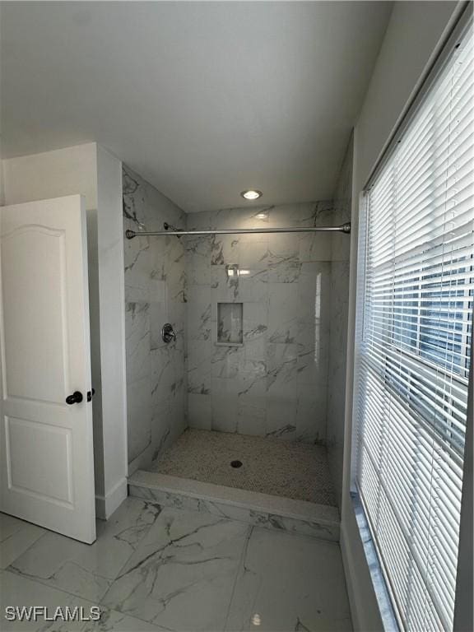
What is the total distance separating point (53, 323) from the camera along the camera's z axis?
5.06ft

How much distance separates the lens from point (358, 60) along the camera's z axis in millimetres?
1023

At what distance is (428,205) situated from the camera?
679 millimetres

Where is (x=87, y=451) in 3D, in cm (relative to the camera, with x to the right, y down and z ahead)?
(-88, 80, 151)

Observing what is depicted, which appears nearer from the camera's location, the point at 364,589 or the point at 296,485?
the point at 364,589

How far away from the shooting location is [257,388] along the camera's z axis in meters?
2.73

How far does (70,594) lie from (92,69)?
95.9 inches

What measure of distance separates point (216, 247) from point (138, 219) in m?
0.91

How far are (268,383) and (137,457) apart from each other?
137 cm

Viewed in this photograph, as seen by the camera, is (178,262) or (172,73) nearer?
(172,73)

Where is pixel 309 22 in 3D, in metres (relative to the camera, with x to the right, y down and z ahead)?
(0.25, -1.01, 0.88)

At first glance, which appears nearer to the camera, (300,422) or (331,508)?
(331,508)

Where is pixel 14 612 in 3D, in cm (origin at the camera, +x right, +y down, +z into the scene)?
(-104, 139, 120)

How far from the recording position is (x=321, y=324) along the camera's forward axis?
8.30 feet

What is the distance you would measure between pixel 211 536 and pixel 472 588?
1.61 m

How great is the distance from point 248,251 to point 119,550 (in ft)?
8.18

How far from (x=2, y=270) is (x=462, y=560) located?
7.72ft

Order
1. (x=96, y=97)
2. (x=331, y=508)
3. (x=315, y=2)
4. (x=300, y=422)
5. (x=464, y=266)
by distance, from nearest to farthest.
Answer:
(x=464, y=266) → (x=315, y=2) → (x=96, y=97) → (x=331, y=508) → (x=300, y=422)

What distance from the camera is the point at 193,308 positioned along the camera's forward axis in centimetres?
285

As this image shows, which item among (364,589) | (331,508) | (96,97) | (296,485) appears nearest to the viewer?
(364,589)

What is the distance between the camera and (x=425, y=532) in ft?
2.05

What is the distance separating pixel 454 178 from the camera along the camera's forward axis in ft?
1.83

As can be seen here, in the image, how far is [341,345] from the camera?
5.65 ft
